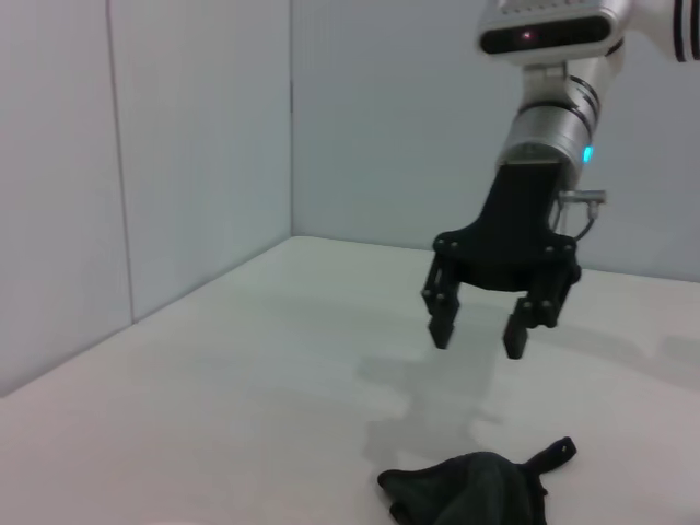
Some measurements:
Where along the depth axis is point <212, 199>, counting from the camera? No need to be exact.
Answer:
I'd say 78 centimeters.
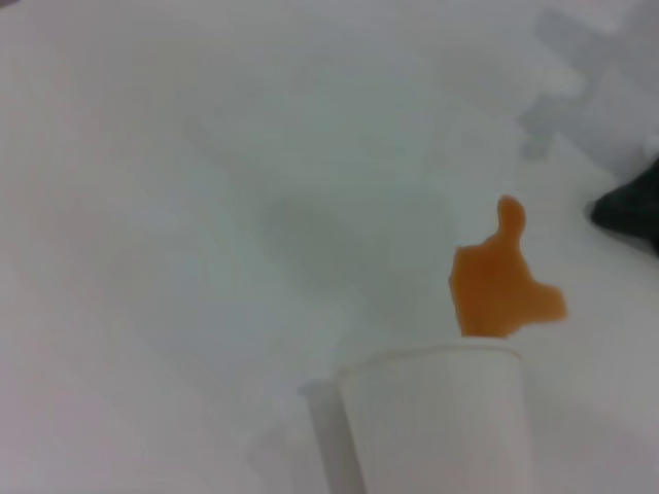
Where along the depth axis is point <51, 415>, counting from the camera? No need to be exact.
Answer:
I'd say 24 centimeters.
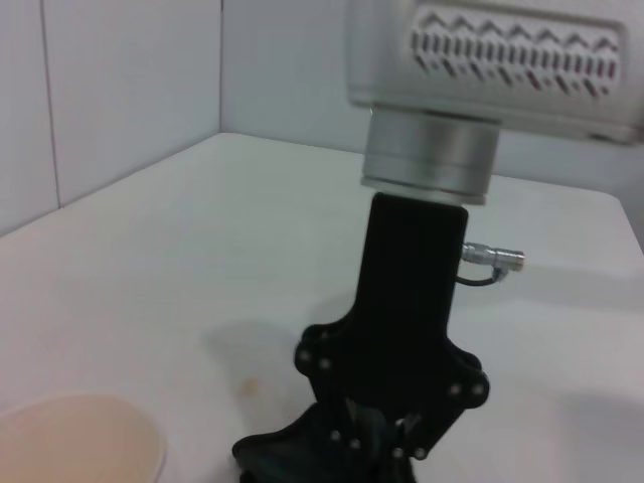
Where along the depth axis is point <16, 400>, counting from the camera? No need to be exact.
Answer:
I'd say 37 centimeters.
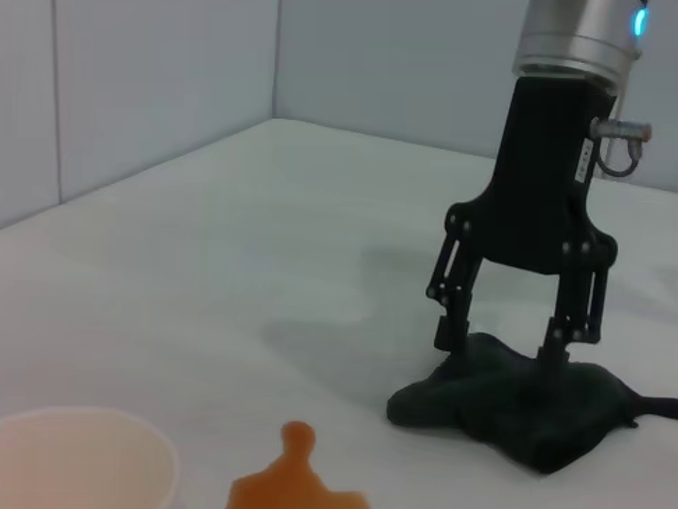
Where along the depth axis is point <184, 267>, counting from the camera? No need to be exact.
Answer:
I'd say 60 centimeters.
